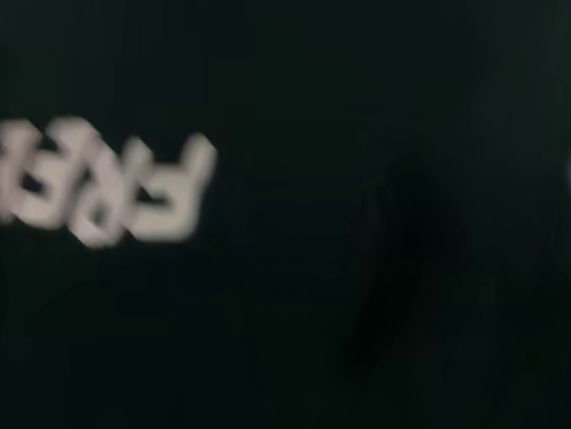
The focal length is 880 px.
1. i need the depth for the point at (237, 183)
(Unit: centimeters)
The camera is 37.1 cm from the point at (237, 183).
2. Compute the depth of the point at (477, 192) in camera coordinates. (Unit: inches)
It's roughly 12.0 in from the lens.
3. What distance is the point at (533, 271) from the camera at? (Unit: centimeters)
28.4 cm, roughly.
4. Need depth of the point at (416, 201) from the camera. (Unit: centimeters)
I'd estimate 31.9 cm.
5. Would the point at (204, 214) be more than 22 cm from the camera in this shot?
yes
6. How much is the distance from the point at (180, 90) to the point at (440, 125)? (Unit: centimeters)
Approximately 14.1 cm.
